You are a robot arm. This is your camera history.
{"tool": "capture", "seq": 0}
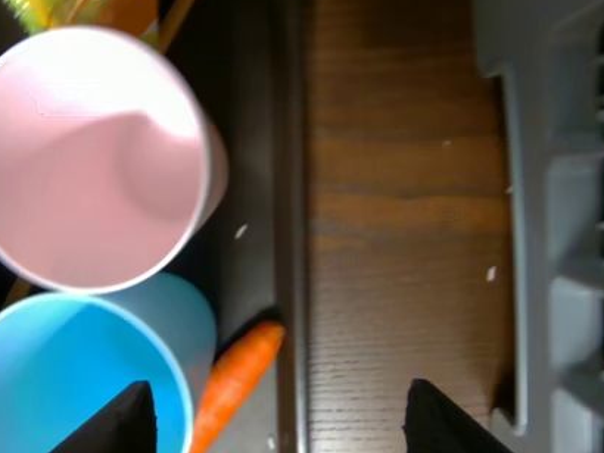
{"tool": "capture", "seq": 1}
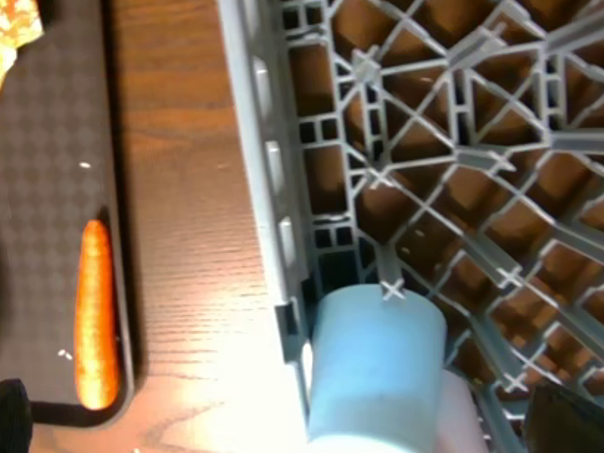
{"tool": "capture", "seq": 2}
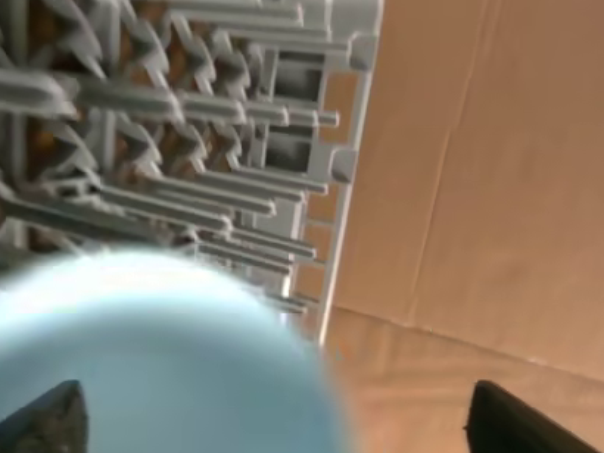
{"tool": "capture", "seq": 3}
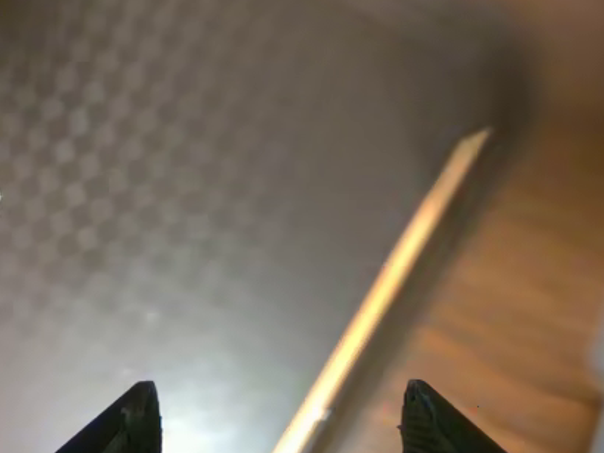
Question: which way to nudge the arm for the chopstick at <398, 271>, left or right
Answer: Right

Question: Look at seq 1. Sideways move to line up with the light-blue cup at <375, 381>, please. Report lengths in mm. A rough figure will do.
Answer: Right: 43 mm

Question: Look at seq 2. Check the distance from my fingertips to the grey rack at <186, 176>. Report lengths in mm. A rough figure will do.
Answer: 247 mm

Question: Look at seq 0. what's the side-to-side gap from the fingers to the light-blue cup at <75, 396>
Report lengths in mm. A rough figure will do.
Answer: Left: 84 mm

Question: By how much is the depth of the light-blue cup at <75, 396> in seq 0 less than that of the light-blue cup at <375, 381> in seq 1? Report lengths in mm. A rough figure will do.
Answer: 37 mm

